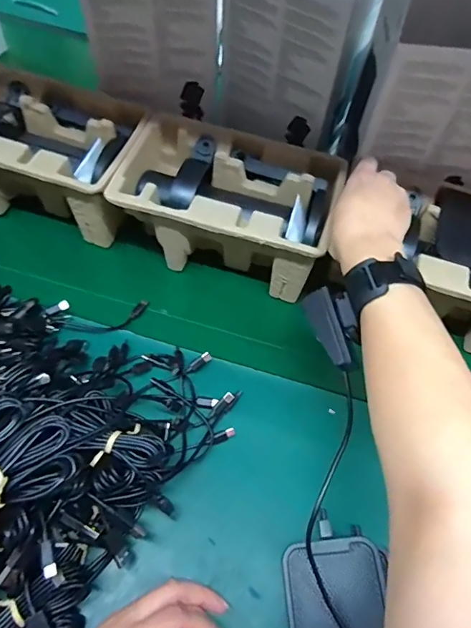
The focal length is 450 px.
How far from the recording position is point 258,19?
0.49 m

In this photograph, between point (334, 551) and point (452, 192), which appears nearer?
point (334, 551)

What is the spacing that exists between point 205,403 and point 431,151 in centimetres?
36.1

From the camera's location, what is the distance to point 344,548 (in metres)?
0.37

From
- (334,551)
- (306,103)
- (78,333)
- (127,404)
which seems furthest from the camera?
(306,103)

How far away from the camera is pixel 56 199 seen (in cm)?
56.5

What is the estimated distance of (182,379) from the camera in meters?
0.45

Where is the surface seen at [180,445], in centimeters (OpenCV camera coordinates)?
(-5.1, 12.2, 41.4)

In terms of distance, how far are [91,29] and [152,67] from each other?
0.07 m

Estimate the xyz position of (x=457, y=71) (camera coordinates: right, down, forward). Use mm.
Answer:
(203, -221, 411)

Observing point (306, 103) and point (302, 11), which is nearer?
point (302, 11)

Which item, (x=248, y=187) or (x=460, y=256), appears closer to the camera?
(x=460, y=256)

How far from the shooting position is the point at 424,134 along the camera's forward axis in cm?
47.2

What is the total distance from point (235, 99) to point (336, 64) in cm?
14.6

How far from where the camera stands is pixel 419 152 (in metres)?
0.49

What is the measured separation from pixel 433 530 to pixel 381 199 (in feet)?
0.90

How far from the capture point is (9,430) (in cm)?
32.1

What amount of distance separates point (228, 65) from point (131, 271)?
27.7 cm

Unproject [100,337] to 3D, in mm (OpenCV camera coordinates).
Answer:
(-144, 25, 483)

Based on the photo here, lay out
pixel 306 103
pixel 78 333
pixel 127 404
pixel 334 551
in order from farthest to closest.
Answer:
pixel 306 103 → pixel 78 333 → pixel 127 404 → pixel 334 551

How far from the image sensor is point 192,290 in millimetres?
571

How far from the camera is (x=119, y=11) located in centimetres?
50.2
